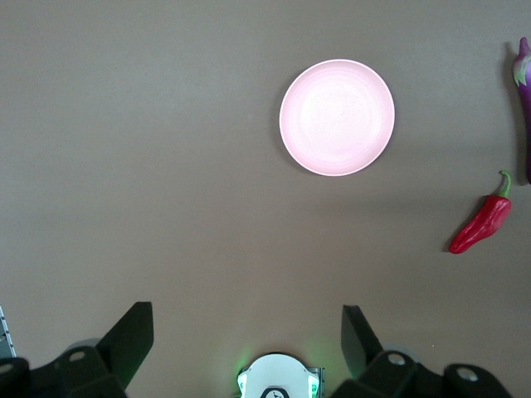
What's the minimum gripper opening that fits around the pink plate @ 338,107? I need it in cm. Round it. 20 cm
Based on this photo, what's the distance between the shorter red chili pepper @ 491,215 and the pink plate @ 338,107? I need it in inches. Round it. 13 in
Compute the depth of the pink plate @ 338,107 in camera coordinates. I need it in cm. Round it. 57 cm
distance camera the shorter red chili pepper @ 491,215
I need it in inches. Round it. 23 in
